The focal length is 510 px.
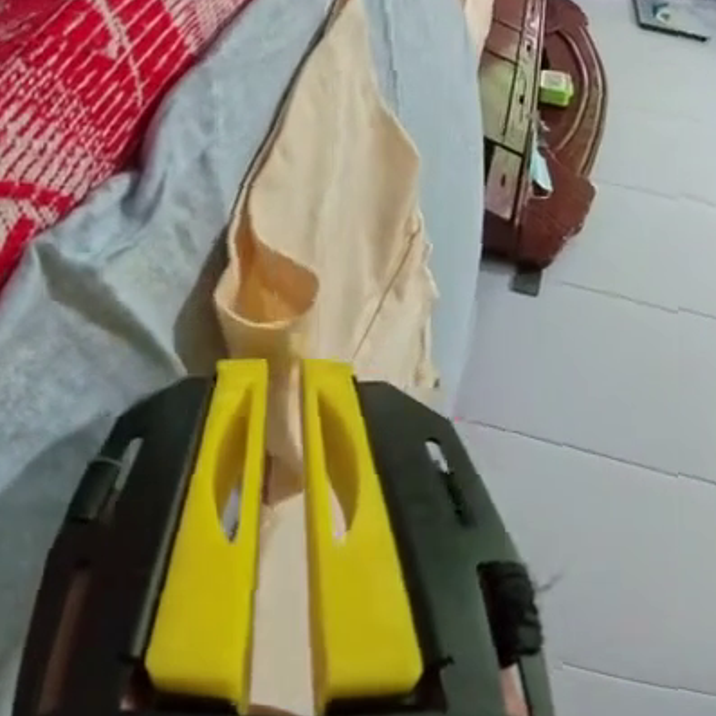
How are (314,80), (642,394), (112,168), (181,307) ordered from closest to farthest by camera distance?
(112,168) → (181,307) → (314,80) → (642,394)

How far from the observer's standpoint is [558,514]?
5.345 ft

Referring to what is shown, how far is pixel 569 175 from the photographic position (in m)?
2.229

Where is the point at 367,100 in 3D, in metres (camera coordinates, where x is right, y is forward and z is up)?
(0.013, 0.407, 0.221)

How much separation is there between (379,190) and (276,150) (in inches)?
6.89

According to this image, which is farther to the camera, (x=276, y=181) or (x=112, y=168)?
(x=276, y=181)

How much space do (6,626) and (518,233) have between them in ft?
7.044

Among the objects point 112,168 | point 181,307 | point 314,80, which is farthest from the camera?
point 314,80

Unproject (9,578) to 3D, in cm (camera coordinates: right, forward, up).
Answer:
(-14.5, 16.9, -9.4)

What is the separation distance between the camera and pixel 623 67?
2.661 metres

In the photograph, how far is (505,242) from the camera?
2.073 meters

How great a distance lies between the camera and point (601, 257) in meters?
2.082

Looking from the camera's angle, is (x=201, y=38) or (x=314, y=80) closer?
(x=201, y=38)

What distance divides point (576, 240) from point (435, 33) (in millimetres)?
1788

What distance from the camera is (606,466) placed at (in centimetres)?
167.1

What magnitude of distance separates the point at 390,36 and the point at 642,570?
67.31 inches

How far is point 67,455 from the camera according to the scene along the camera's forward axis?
194 millimetres

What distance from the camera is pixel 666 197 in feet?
7.130

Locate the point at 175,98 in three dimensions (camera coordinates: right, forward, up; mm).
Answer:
(-82, 212, 124)

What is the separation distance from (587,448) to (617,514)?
10.20 inches

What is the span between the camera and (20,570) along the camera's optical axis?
0.571 ft

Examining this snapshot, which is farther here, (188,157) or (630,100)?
(630,100)

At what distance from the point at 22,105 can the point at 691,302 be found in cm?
233.7
